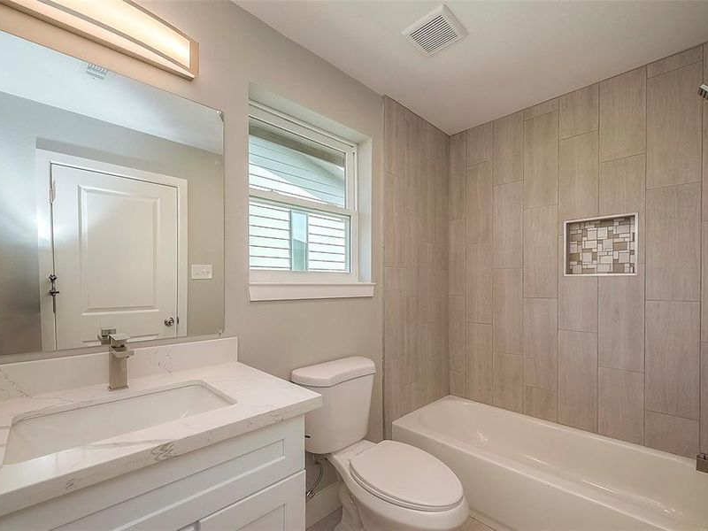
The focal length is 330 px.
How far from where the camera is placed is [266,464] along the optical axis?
34.9 inches

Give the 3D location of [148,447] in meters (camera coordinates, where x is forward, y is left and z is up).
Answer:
(0.67, 0.42, -0.37)

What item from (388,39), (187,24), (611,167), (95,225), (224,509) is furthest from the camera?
(611,167)

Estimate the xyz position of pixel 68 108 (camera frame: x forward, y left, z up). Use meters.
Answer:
(1.00, 0.88, 0.49)

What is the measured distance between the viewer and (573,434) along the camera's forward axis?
1989mm

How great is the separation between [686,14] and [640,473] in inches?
85.8

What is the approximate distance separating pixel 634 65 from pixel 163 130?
2.38m

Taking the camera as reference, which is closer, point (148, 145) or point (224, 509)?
point (224, 509)

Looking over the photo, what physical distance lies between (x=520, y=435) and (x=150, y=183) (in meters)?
2.50

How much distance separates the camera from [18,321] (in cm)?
91

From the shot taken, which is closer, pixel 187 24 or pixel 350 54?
pixel 187 24

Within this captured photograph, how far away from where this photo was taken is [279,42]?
156cm

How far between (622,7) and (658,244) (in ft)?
3.74

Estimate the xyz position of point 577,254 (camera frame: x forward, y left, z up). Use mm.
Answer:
(2103, -1382, 68)

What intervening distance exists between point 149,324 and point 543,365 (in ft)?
7.34

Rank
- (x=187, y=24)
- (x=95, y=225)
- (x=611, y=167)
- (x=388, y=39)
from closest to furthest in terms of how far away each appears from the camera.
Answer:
(x=95, y=225) → (x=187, y=24) → (x=388, y=39) → (x=611, y=167)

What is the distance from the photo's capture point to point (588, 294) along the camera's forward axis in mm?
2017

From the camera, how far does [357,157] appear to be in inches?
82.3

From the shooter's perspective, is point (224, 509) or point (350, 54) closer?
point (224, 509)

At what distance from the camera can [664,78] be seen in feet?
5.85

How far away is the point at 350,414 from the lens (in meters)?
1.60

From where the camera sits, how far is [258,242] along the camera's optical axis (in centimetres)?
164

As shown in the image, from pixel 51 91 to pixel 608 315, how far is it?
8.79 ft
